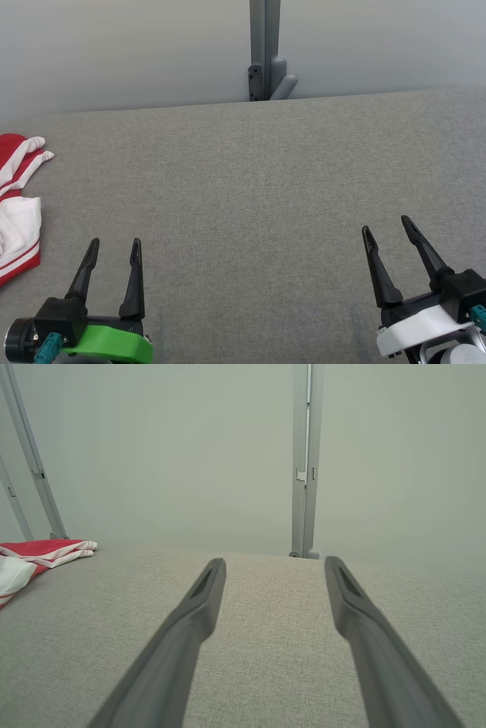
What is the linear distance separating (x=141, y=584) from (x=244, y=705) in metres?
0.273

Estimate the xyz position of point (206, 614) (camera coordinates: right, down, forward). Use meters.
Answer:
(-0.012, 0.023, 0.087)

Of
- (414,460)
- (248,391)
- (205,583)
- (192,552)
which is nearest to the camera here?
(205,583)

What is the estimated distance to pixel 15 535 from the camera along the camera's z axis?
0.970 metres

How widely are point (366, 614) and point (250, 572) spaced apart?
14.66 inches

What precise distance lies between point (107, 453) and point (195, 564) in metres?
0.666

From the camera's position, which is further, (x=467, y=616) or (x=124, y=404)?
(x=124, y=404)

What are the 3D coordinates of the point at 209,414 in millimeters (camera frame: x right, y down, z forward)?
(-97, -383, 738)

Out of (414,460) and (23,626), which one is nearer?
(23,626)

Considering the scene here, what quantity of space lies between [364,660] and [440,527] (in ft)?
2.607

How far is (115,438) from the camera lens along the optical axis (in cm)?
86.8

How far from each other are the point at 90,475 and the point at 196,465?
0.441 meters

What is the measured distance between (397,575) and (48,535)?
1295mm

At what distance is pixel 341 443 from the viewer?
662mm

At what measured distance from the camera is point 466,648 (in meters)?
0.254

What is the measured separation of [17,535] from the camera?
976mm

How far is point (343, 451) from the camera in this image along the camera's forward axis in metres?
0.669

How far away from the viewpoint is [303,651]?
27.0 centimetres

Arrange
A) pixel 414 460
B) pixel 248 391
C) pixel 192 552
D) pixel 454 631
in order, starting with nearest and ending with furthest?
pixel 454 631
pixel 192 552
pixel 414 460
pixel 248 391

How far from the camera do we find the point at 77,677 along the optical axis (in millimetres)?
274

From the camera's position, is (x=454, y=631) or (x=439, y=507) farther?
(x=439, y=507)

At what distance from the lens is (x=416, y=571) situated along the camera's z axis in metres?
0.419

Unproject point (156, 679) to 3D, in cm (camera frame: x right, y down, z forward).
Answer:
(-2.1, 3.3, 6.3)
